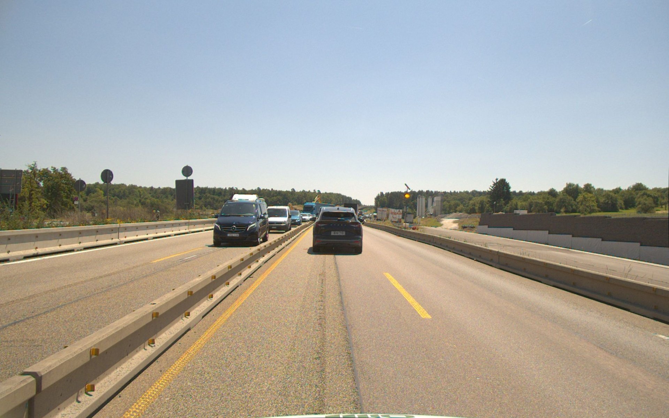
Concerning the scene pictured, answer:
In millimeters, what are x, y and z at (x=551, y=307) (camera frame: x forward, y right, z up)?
(9557, 3583, -1653)

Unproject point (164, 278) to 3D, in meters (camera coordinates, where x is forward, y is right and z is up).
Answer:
(12.39, -3.86, -1.53)

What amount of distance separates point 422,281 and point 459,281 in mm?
826

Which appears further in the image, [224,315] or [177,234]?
[177,234]

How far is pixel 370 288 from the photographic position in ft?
36.2

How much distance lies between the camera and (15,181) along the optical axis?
49420 millimetres

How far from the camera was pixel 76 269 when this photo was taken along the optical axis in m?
14.2

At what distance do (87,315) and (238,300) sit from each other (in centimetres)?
239

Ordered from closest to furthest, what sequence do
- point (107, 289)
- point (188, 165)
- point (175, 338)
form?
point (175, 338) → point (107, 289) → point (188, 165)

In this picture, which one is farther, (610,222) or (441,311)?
(610,222)

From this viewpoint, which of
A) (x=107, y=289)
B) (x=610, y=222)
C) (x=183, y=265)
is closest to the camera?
(x=107, y=289)

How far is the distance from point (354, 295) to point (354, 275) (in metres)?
3.16

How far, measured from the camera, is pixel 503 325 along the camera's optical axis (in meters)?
7.78

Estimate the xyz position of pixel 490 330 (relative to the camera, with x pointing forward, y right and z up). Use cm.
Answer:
(741, 198, -157)

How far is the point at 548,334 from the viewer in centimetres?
725

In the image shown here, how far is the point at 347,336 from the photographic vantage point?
270 inches

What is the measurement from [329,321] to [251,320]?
107 cm

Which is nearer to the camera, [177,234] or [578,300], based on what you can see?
[578,300]

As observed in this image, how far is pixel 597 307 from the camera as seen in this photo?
9.82 metres

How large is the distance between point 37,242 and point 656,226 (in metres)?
66.9

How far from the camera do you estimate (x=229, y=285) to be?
9851 millimetres

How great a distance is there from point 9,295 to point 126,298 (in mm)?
2178

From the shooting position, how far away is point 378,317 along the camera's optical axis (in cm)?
806
